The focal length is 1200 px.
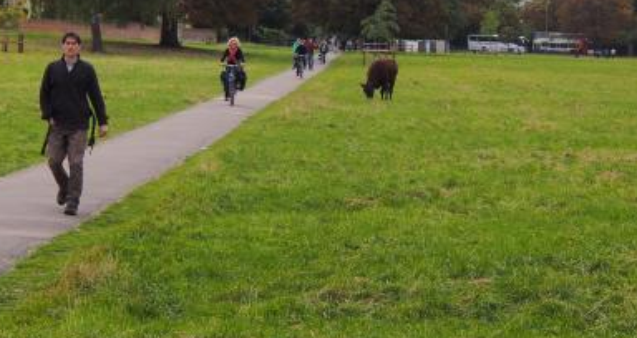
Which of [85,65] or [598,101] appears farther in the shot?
[598,101]

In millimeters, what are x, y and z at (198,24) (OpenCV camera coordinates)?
(-7560, -9122, 74930)

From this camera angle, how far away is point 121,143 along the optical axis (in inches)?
748

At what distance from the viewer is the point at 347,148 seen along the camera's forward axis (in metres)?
18.0

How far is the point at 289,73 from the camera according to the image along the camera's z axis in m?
51.9

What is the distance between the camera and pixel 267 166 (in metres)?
15.4

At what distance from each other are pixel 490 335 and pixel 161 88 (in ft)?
94.6

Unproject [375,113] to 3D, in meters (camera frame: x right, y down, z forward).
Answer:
(1.25, -1.22, 26.21)

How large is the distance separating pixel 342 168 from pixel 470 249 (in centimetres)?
597

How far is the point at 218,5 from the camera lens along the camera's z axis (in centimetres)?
7231

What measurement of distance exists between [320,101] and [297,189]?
56.4 feet

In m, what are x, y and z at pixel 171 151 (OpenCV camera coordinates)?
(-2.21, -0.26, 17.99)

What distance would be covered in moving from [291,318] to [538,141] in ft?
44.0

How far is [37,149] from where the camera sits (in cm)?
1777

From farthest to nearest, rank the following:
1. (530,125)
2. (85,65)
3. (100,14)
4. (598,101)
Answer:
(100,14)
(598,101)
(530,125)
(85,65)

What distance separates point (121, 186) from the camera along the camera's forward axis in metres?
13.9

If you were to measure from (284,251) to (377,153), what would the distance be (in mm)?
8060

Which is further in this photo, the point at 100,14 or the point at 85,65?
the point at 100,14

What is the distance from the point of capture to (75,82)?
11.7m

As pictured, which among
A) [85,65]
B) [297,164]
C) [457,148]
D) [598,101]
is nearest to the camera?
[85,65]

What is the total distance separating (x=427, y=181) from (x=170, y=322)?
23.9ft

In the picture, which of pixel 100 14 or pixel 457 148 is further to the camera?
pixel 100 14

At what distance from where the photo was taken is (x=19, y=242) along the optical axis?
993 cm
